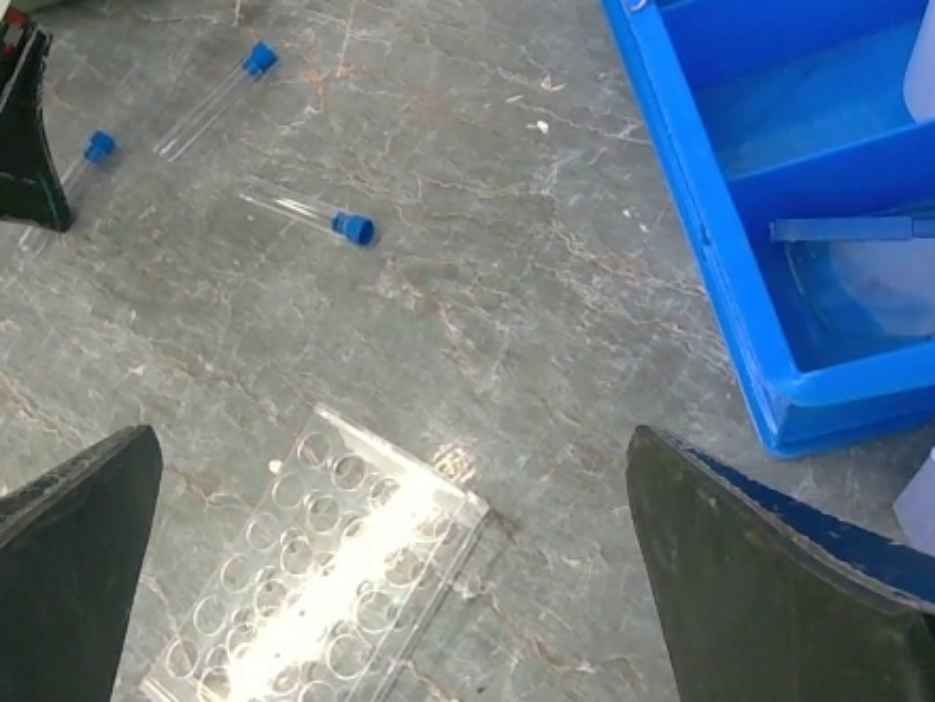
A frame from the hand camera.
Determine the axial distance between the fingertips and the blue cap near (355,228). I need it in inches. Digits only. 8.6
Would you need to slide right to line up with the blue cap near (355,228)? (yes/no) no
